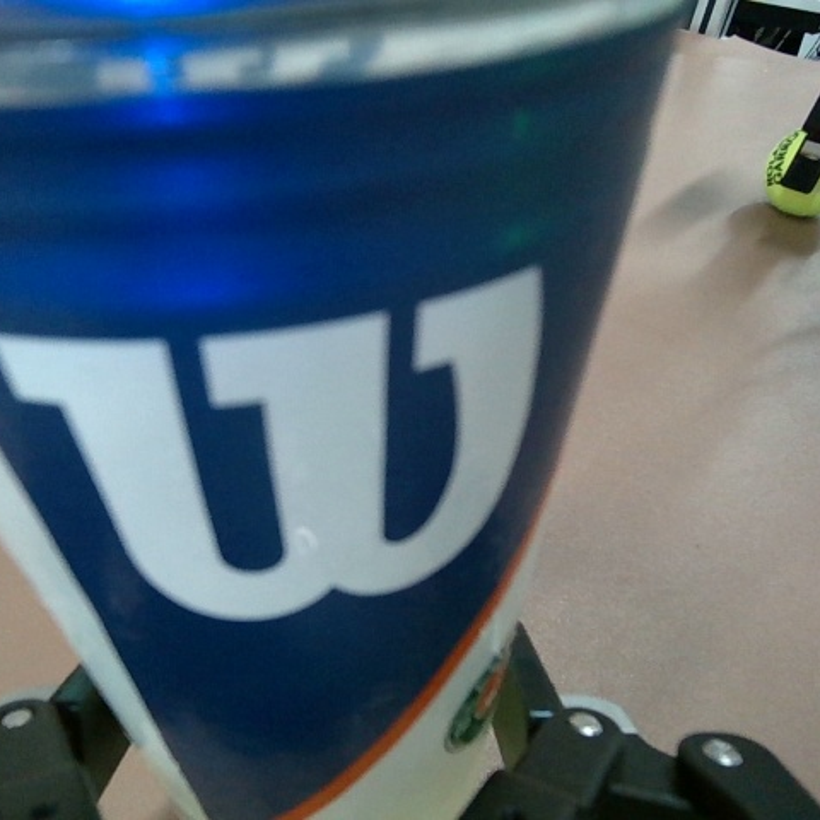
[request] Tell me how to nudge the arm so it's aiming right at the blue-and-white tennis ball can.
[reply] Left 4 millimetres; up 84 millimetres
